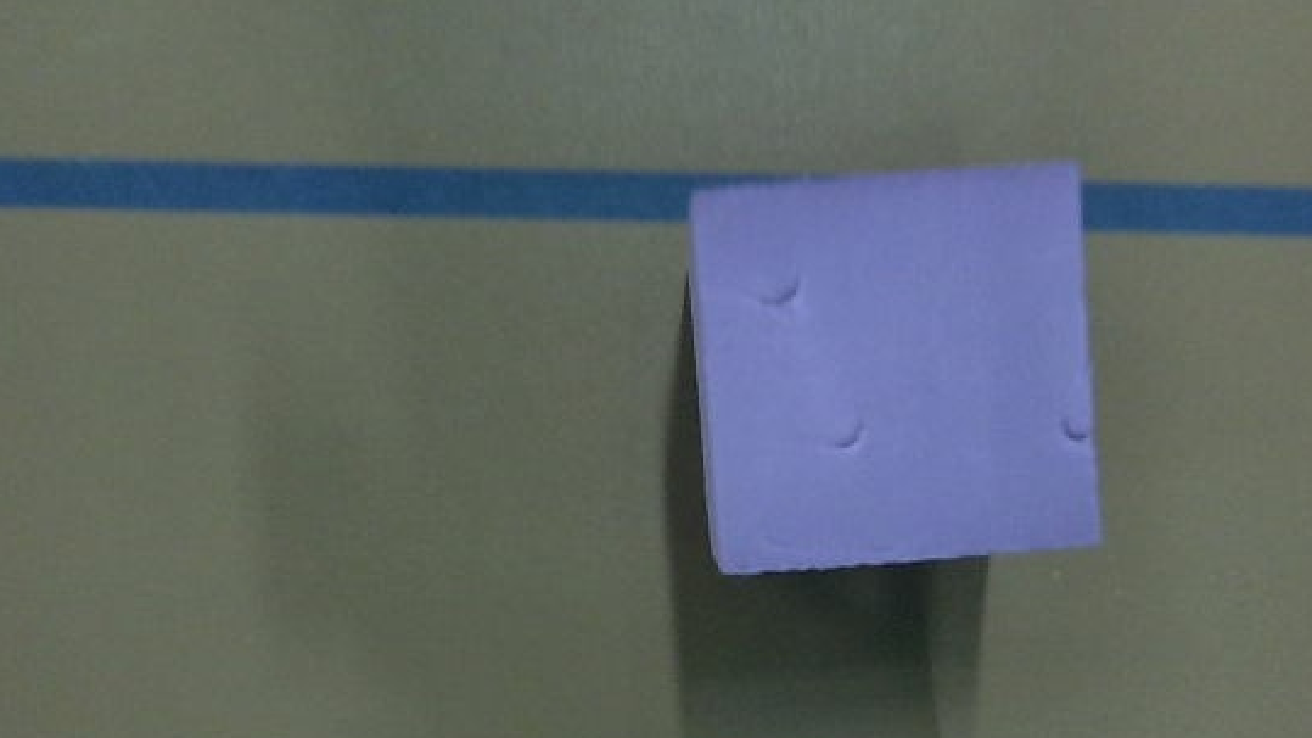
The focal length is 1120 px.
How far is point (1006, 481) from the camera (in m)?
0.205
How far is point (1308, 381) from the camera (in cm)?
26.5
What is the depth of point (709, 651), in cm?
26.2
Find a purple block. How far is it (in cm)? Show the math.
Position in the image: (892, 351)
Endpoints: (700, 381), (1088, 355)
Size in the image = √((1088 - 700)² + (381 - 355)²) = 389 px
Actual size ≈ 7.1 cm
Distance from the camera = focal length · actual size / size in the image = 1120 · 7.1 / 389 = 20.4 cm
